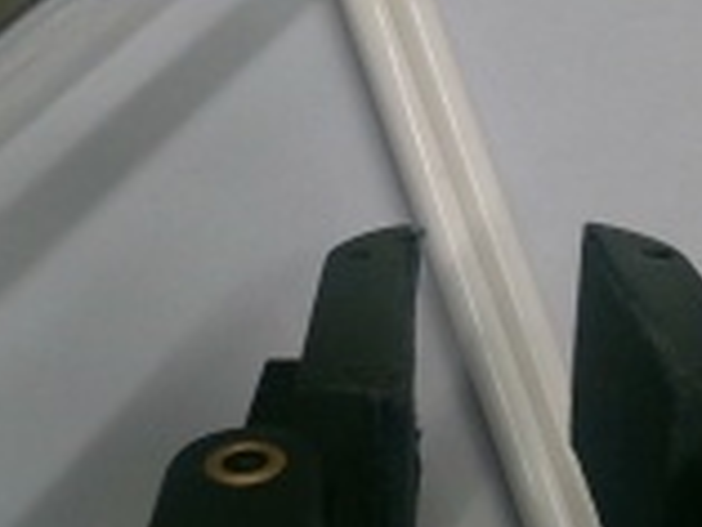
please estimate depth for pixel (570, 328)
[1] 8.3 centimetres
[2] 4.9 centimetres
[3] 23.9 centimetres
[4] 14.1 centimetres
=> 4
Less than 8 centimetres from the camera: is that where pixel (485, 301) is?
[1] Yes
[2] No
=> 2
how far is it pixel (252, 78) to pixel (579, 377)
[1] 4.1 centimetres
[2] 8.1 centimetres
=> 2
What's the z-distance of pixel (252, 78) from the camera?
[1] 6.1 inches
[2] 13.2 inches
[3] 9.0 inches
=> 1
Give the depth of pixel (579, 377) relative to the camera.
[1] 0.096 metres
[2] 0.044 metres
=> 1
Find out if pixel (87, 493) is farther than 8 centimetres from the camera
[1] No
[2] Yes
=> 2
